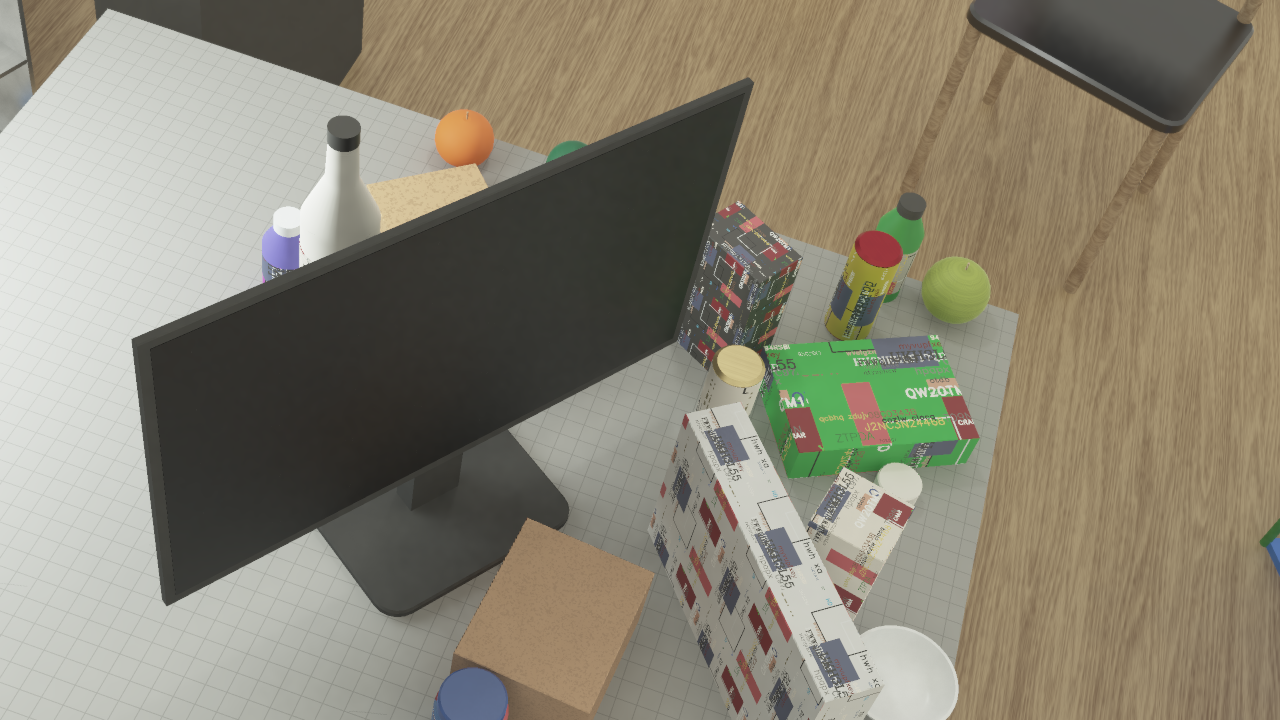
Width of the can at (863,285) greater than 3 centimeters? Yes or no? -> Yes
I want to know how far the can at (863,285) is from the box at (755,580). Give it in centimetres. No need to be exact. -> The direct distance between the can at (863,285) and the box at (755,580) works out to 46 centimeters.
checking depth order, the box at (755,580) or the can at (863,285) nearer the camera? -> In the comparison between the box at (755,580) and the can at (863,285), the closer to the camera is the box.
